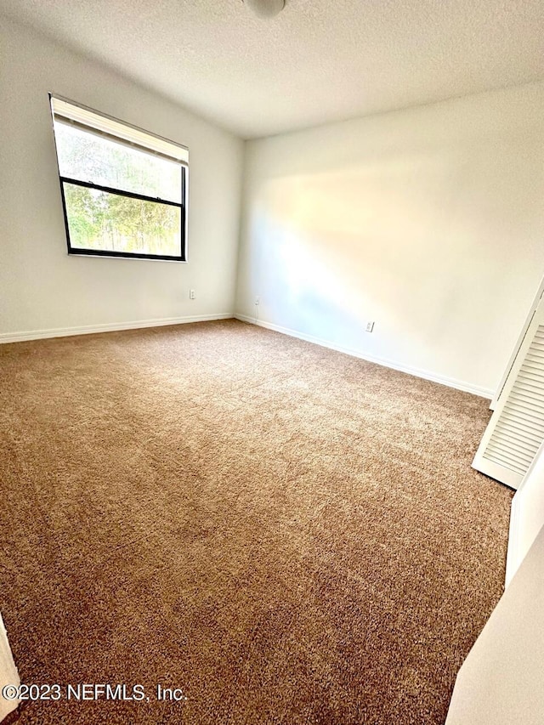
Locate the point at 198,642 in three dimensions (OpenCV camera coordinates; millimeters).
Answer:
(-198, 756, 774)

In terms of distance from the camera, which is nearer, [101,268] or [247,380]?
[247,380]

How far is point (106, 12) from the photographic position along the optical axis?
181 cm

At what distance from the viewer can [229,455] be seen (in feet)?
4.89

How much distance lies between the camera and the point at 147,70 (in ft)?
7.87

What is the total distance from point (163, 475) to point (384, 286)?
2690 millimetres

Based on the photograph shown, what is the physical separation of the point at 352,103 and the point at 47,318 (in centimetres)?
343

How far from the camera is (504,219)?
7.52 feet

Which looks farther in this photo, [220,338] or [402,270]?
[220,338]

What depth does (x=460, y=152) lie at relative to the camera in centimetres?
238

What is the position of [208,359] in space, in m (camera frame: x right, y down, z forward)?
(-0.60, -0.02, 2.71)

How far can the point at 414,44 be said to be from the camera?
180 cm

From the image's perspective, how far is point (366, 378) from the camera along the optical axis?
2.70 m

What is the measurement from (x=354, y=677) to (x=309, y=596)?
21 centimetres

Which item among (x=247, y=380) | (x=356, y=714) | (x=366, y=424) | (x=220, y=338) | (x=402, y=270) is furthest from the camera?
(x=220, y=338)

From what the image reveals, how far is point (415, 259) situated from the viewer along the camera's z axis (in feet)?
9.05

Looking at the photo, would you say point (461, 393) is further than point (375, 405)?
Yes

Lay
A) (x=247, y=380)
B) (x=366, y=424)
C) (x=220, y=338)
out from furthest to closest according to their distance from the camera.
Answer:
(x=220, y=338), (x=247, y=380), (x=366, y=424)

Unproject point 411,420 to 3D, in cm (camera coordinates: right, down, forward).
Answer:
(99, 41, 204)

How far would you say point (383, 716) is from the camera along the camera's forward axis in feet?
2.22

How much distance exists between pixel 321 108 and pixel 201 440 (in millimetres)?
3154

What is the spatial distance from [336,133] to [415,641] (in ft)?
12.7

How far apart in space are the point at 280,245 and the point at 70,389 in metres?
2.84
